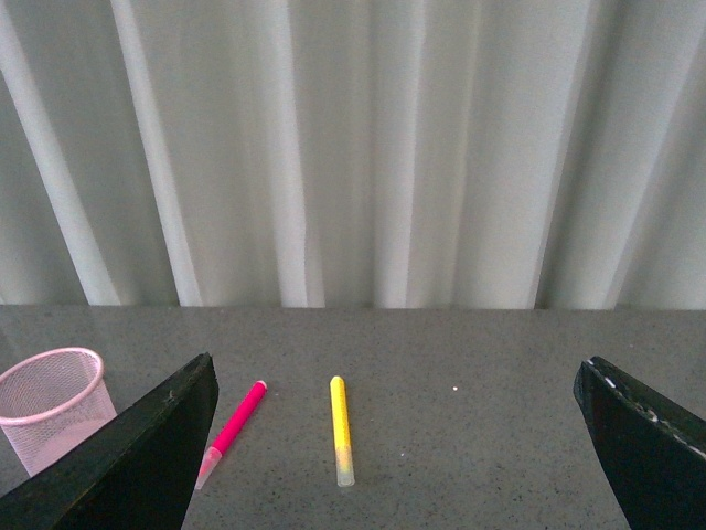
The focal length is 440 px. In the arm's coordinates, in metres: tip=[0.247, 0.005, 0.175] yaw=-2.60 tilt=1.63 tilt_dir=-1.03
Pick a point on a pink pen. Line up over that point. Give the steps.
Pink pen: pixel (214, 453)
Spot straight below the gripper: below the picture
Offset right in the picture ≈ -0.148 m
Offset up in the picture ≈ 0.212 m
Picture right, in the arm's axes = (cos(yaw), sin(yaw)) = (cos(-2.60), sin(-2.60)) = (-0.857, -0.516)
Picture up, in the arm's axes = (-sin(yaw), cos(yaw)) = (0.516, -0.857)
Move = offset right · picture right + offset up · picture up = -0.148 · (-0.857, -0.516) + 0.212 · (0.516, -0.857) = (0.236, -0.105) m
New position = tip + move = (0.247, 0.005) + (0.236, -0.105) = (0.483, -0.100) m
Length of the move = √(0.236² + (-0.105)²) = 0.258 m
Lined up already (within 0.02 m)? 0.258 ≥ 0.02, so no
